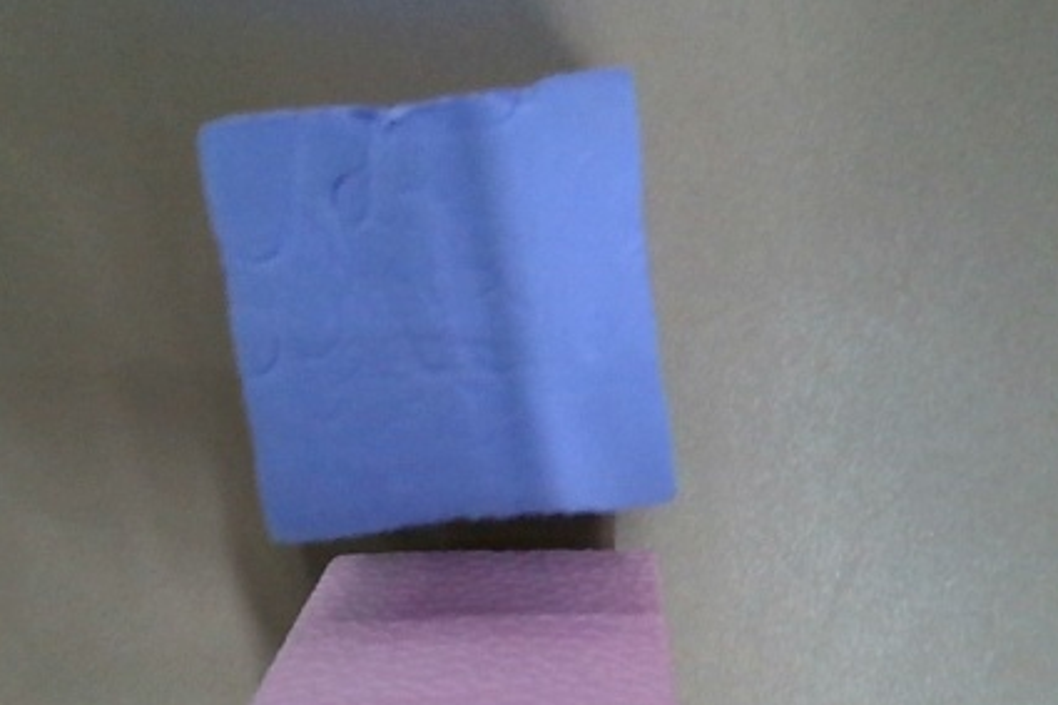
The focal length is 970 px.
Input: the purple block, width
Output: Approximately 0.055 m
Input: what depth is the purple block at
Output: Approximately 0.127 m
